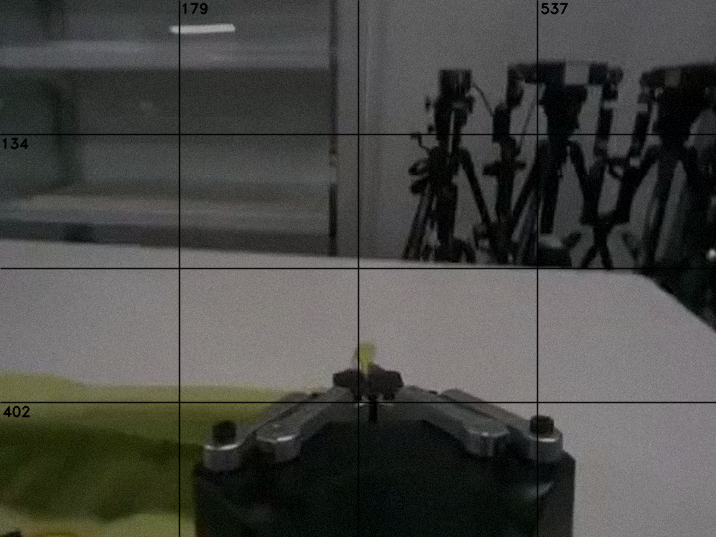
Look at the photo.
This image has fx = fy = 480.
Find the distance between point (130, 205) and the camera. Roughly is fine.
It's roughly 1.2 m from the lens.
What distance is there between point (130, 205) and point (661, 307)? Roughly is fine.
Approximately 1.2 m.
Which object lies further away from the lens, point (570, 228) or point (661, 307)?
That's point (570, 228).
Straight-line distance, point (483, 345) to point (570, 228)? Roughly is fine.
Straight line: 1.1 m.
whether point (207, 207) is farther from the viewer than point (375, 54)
no
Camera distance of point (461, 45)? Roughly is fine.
That's 1.5 m.
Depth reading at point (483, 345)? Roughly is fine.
The camera is 0.4 m from point (483, 345).
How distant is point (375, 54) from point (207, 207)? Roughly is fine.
About 0.7 m apart.
